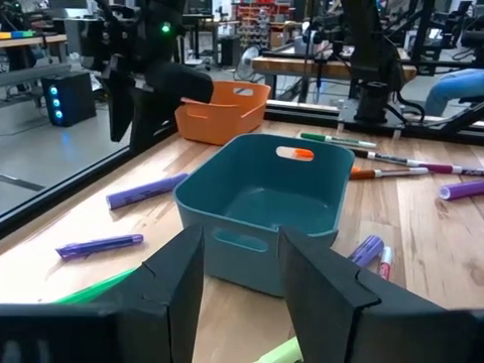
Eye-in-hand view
Question: Please say whether the teal bin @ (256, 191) lies to the right of the robot's hand. (Y/N)
Answer: Y

Question: Tell the distance of the fingers tips to the purple marker @ (148, 191).
Answer: The purple marker @ (148, 191) is 343mm away.

Question: What forward advance puts the fingertips level with the teal bin?
Answer: That'd be 316mm.

